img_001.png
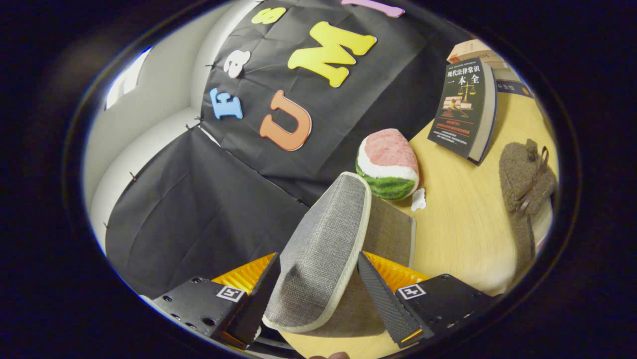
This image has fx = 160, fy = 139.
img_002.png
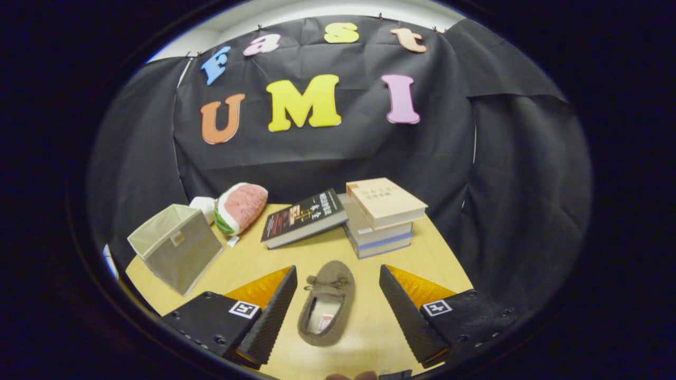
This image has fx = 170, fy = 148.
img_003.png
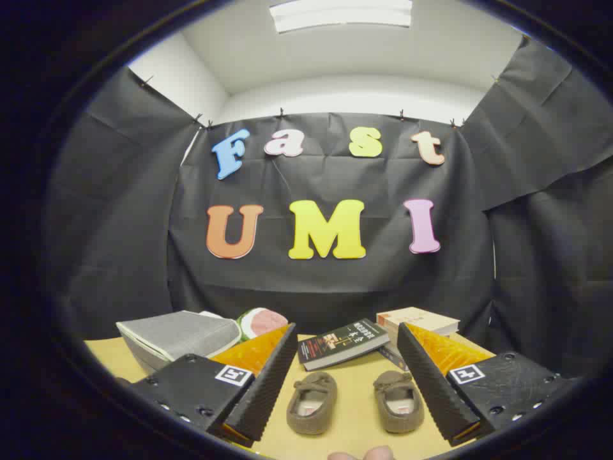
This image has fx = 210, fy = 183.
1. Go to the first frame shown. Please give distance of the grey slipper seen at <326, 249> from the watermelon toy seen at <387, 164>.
0.251 meters
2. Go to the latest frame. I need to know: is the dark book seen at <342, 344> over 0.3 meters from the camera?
yes
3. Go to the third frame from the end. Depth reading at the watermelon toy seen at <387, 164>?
0.315 meters
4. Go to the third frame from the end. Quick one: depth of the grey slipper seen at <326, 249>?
0.131 meters
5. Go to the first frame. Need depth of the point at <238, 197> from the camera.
0.962 meters
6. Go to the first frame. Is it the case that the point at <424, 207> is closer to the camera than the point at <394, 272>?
no
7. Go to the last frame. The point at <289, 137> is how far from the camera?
1.132 meters
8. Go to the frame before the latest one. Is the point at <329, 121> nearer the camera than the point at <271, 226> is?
no
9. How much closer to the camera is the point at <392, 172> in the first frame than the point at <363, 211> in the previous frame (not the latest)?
0.163 meters
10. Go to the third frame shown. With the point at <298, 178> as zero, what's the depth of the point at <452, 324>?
-0.658 meters
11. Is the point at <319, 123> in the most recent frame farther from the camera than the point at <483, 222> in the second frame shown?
yes
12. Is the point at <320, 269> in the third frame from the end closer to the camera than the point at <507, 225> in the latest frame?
yes
